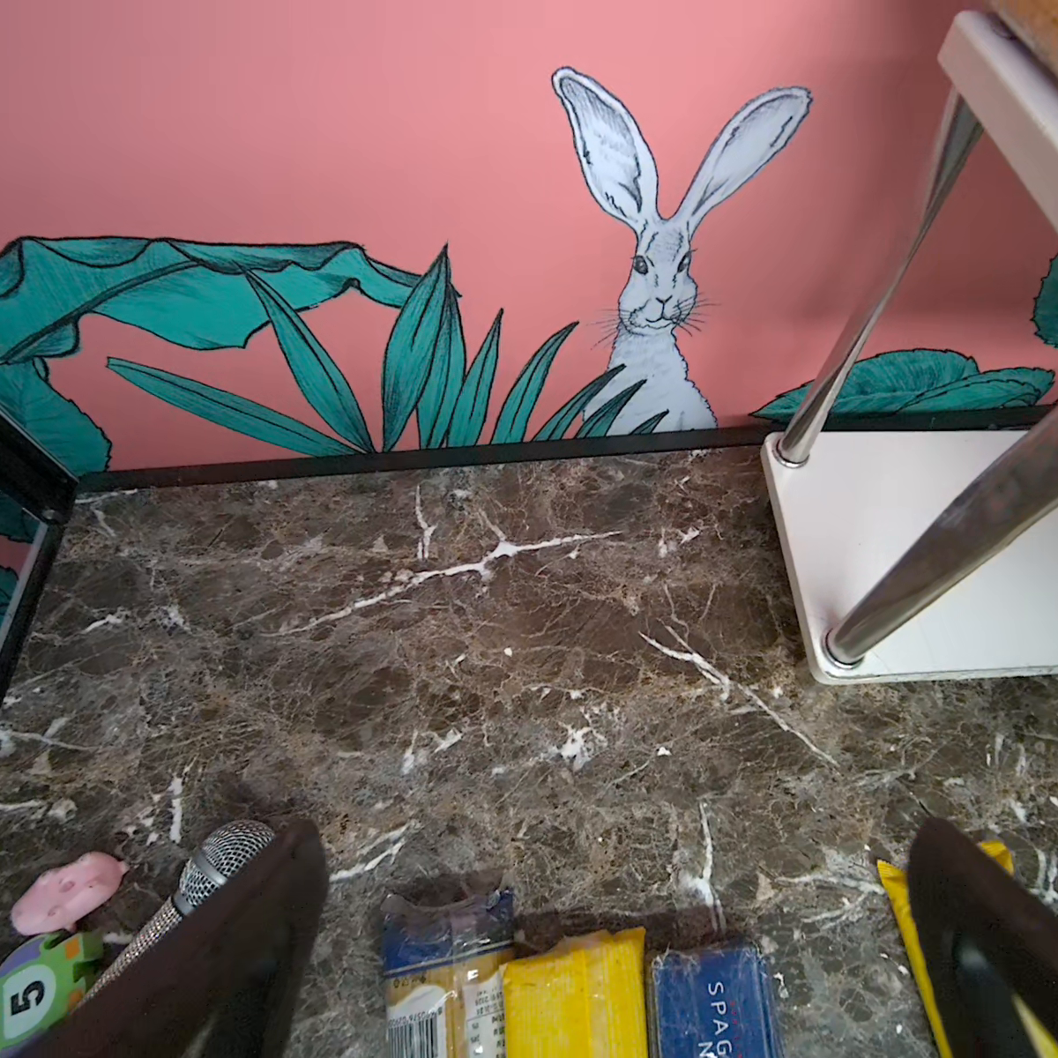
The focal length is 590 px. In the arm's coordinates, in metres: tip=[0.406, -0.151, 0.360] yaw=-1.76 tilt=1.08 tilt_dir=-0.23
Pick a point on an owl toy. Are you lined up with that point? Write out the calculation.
Owl toy: pixel (20, 989)
Going straight down, the gripper lands at: (563, 929)
Offset right in the image ≈ -0.298 m
Offset up in the image ≈ -0.025 m
Image right, in the arm's axes = (cos(yaw), sin(yaw)) = (cos(-1.76), sin(-1.76)) = (-0.188, -0.982)
Image up, in the arm's axes = (-sin(yaw), cos(yaw)) = (0.982, -0.188)
Move = offset right * image right + offset up * image up = -0.298 * (-0.188, -0.982) + (-0.025) * (0.982, -0.188) = (0.031, 0.297) m
Target = tip + move = (0.406, -0.151) + (0.031, 0.297) = (0.437, 0.146) m
Length of the move = sqrt(0.031^2 + 0.297^2) = 0.299 m
Lined up (within 0.02 m)? 0.299 >= 0.02, so no
